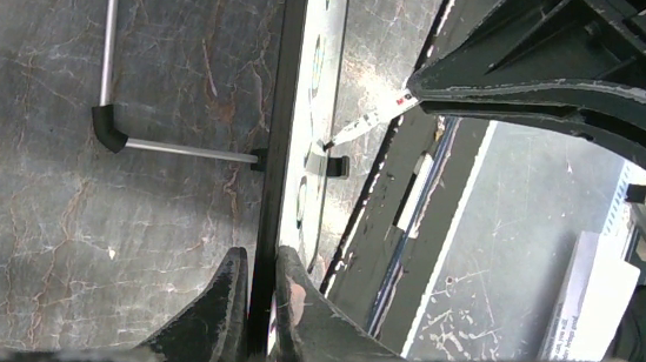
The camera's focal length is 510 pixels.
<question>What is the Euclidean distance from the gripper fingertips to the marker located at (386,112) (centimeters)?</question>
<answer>about 27.8 cm</answer>
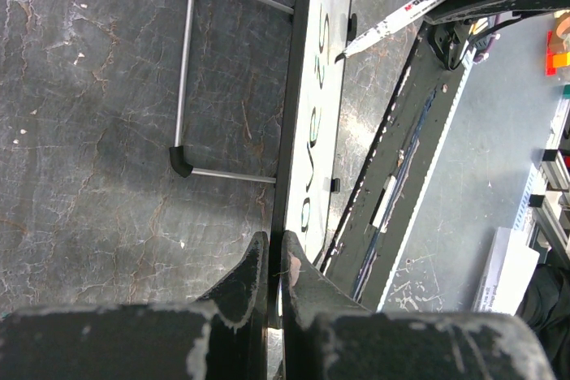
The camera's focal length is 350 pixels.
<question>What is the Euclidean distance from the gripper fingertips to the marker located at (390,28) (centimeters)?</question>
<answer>about 14.0 cm</answer>
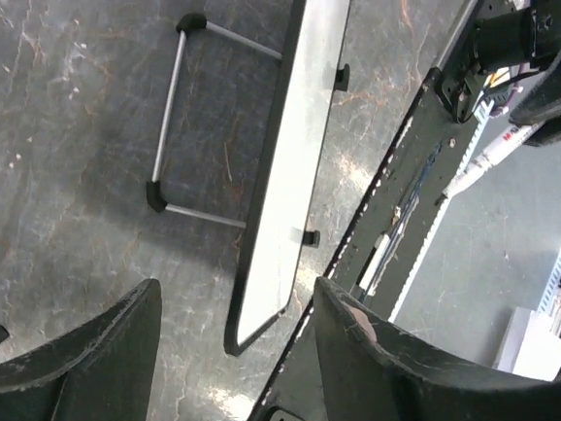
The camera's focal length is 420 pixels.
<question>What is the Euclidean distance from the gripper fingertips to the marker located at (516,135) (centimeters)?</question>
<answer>about 17.1 cm</answer>
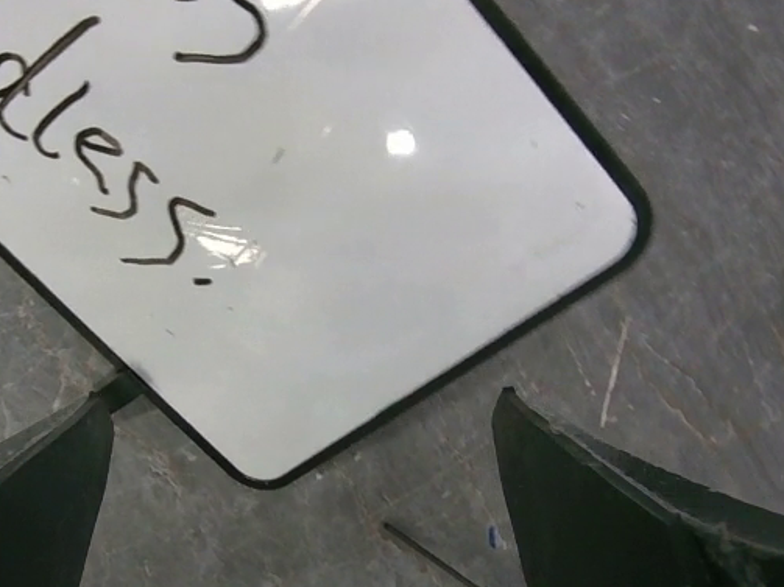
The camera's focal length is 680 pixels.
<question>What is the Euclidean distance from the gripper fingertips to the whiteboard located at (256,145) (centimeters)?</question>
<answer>about 12.6 cm</answer>
